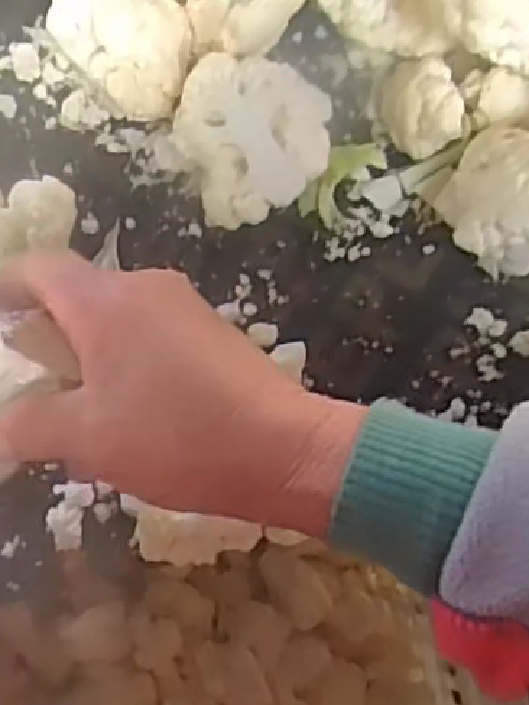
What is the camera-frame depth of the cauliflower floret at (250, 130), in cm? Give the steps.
Edge pixels: (231, 55), (231, 230)
Actual span across the view ≈ 7.9 cm
Span in the image = 230 − 55 = 175 px
Focal length ≈ 890 px
Distance = focal length × actual span ÷ span in the image = 890 × 7.9 ÷ 175 = 40.2 cm
